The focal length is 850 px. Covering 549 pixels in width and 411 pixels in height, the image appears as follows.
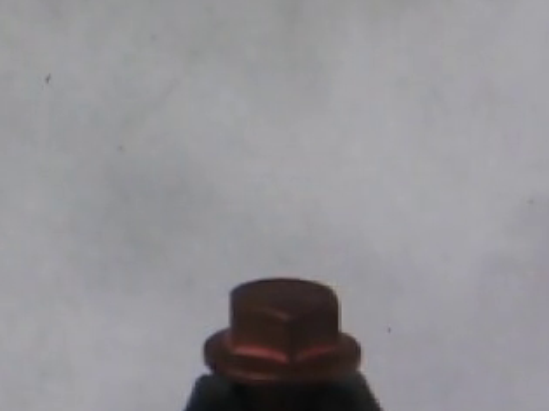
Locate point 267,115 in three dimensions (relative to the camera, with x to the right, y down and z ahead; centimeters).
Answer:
(-0.2, -2.3, 21.6)

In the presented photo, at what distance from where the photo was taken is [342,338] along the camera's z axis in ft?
0.343

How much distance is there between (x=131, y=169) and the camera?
0.220 m

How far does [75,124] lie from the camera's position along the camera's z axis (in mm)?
223

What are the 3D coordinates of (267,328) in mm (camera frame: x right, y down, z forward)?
(-1, 14, 100)

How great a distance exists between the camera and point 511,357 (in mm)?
204

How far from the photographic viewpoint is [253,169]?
0.216 meters

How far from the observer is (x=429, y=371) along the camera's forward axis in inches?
8.14

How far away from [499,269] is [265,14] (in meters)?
0.086

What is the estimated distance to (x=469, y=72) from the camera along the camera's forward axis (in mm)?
210

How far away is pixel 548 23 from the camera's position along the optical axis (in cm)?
20.8

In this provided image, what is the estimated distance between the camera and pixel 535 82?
0.207m

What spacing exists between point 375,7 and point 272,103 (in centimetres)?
3.5

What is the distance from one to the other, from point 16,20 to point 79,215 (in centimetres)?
5.5

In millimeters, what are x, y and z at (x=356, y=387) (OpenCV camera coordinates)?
(10, 23, 110)

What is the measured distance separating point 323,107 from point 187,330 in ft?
0.216

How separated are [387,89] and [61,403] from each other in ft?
0.375

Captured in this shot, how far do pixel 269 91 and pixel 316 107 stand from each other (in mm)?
13
